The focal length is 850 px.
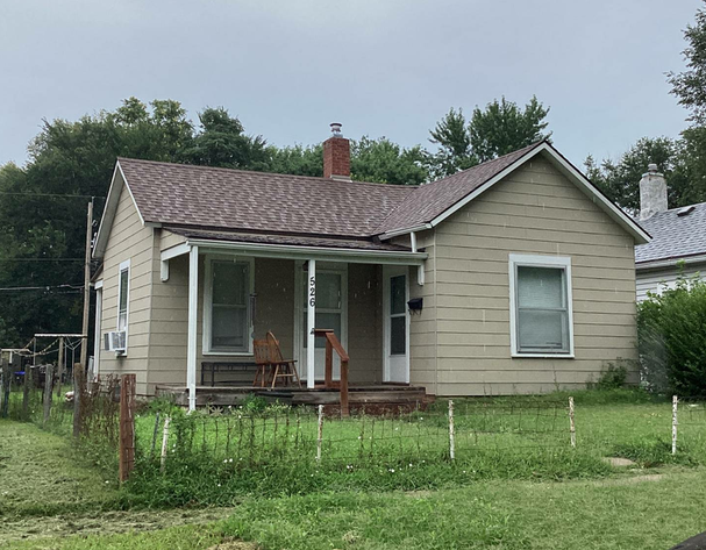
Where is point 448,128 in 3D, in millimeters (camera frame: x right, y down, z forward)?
(5595, -8614, 50000)

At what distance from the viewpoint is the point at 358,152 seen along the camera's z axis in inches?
1939

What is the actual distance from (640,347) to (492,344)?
347cm

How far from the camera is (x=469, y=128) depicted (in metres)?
49.3

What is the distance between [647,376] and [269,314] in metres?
7.42

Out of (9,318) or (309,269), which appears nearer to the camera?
(309,269)

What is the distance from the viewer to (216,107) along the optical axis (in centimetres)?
4642

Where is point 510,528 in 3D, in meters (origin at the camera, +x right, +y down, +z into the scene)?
(1.03, 1.66, 5.60)

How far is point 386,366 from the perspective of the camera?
1620 cm

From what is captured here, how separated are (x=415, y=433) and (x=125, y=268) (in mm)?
9309

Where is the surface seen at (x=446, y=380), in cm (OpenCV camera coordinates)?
(159, 181, 1458)

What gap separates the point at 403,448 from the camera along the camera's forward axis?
8.40 metres

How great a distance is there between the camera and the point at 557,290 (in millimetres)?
15952

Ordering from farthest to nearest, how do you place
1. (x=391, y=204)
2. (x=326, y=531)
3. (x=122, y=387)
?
1. (x=391, y=204)
2. (x=122, y=387)
3. (x=326, y=531)

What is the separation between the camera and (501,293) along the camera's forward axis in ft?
50.4

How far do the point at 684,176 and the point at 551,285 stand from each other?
112ft

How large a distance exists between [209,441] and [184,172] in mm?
10294

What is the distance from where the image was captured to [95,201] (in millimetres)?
42912

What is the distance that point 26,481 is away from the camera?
24.7ft

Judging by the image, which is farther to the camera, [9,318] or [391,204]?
[9,318]

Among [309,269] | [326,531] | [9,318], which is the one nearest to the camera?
[326,531]

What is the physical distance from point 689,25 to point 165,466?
4076cm
